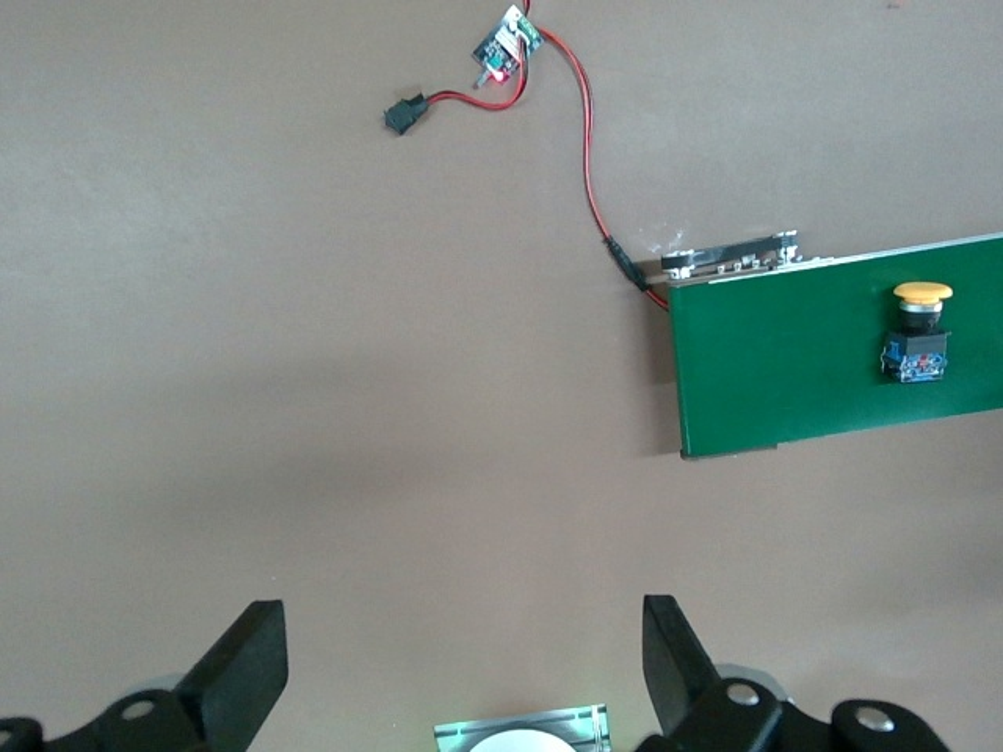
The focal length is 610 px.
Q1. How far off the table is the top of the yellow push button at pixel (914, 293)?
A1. 8.4 centimetres

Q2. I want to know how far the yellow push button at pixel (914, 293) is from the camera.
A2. 48.6 centimetres

